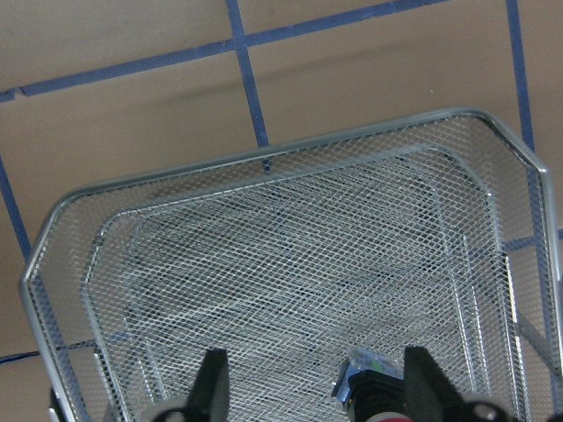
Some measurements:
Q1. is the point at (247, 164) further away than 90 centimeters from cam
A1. no

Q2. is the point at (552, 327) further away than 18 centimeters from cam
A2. yes

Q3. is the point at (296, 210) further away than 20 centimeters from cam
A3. yes

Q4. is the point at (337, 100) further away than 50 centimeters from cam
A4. no

